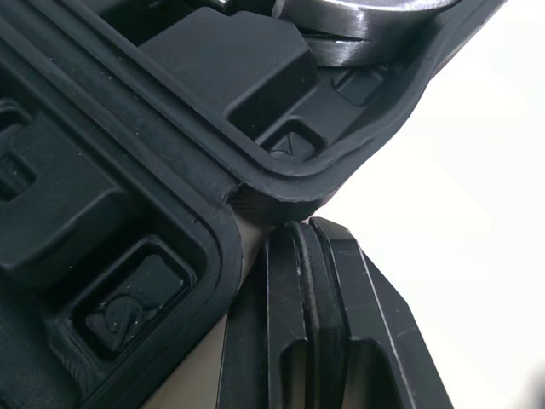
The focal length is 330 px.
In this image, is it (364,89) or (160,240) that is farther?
(364,89)

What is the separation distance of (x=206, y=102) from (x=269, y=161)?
21mm

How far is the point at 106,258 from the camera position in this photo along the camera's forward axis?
0.075 meters

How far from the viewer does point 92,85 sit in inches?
3.07

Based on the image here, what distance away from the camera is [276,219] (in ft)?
0.272

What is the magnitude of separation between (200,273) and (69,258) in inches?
1.13

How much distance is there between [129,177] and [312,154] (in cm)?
4.8

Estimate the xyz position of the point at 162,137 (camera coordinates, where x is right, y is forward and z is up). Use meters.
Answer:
(-0.025, 0.074, 0.015)

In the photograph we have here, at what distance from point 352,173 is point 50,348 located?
0.077m

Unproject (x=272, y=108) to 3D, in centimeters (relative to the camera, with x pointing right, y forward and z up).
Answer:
(0.0, 9.0, 2.7)

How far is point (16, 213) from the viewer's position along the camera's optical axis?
0.226 ft

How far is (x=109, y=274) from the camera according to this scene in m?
0.075

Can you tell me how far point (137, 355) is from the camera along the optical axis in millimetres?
65

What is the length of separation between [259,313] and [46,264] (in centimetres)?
4.6

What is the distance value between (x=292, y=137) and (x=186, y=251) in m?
0.044

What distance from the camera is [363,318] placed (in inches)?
2.29

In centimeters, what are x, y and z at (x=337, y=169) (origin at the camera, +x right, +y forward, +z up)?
(1.5, 7.8, 0.9)

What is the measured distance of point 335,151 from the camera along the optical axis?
0.261 feet

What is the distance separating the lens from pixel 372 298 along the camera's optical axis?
6.2cm

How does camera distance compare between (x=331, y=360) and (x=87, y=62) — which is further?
(x=87, y=62)
